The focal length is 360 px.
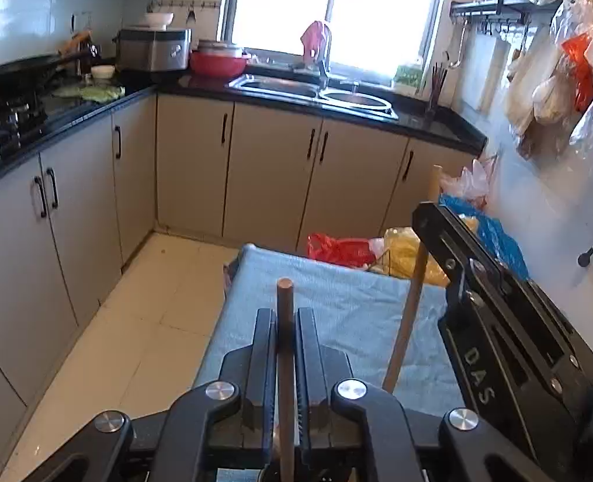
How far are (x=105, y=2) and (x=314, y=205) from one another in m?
1.596

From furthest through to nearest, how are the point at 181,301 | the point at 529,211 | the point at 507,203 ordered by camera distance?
the point at 181,301 > the point at 507,203 > the point at 529,211

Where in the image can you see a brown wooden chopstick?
[284, 378]

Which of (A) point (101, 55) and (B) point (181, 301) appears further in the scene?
(A) point (101, 55)

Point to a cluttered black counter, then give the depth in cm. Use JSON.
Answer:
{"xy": [3, 155], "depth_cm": 62.9}

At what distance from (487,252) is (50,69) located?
47.52 inches

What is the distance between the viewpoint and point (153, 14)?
47.61 inches

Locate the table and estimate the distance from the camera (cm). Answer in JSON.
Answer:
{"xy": [347, 302], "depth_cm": 56.6}

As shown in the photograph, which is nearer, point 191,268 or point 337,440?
point 337,440

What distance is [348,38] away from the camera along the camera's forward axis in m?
1.763

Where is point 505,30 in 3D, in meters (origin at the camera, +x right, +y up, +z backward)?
(0.904, 0.886, -1.147)

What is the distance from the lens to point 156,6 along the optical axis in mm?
1611

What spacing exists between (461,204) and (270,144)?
0.829m

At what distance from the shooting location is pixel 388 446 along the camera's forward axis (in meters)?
0.063

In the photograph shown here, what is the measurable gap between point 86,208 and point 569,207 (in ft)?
4.941

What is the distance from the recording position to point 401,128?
4.552 feet

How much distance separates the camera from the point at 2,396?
689 mm

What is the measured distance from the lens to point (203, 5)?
1.617m

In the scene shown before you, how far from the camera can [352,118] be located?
138.5 cm

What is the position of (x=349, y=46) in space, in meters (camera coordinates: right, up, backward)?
(0.306, 1.085, -1.787)
